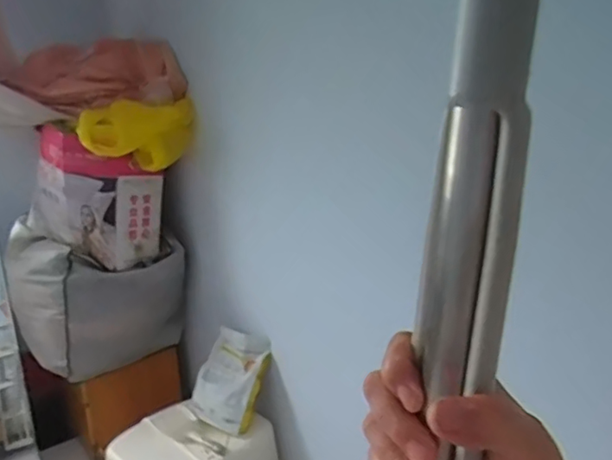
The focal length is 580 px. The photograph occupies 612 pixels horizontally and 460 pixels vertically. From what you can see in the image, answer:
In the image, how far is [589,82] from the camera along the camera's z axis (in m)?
0.312

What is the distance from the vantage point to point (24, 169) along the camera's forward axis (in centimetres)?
204.0

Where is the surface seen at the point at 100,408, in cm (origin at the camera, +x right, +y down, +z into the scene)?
(-78.4, 68.1, 220.0)

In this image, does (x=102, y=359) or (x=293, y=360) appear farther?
(x=102, y=359)

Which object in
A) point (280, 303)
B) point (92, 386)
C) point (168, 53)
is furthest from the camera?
point (92, 386)

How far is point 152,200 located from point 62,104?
1.402 ft

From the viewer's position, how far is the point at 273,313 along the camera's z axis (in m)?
1.816

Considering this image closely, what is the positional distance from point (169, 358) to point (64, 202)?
73.5cm

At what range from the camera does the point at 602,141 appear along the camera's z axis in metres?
0.353

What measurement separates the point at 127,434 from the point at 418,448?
1706 mm

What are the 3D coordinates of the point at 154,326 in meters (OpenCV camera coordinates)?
(-0.567, 0.360, 2.153)

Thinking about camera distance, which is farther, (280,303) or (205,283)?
(205,283)

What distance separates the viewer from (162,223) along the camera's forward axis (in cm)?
210.6

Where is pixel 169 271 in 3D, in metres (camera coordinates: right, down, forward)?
(-0.489, 0.148, 2.072)

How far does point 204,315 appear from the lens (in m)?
2.114

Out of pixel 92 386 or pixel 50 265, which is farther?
pixel 92 386

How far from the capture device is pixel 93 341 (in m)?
2.057

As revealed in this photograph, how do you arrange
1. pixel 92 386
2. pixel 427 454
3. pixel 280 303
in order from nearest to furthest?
pixel 427 454 < pixel 280 303 < pixel 92 386

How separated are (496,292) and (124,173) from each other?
1.852m

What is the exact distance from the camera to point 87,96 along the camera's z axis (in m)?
1.894

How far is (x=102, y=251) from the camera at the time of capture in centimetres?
197.1

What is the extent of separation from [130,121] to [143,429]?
964 millimetres

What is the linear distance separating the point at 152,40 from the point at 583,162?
1.793m
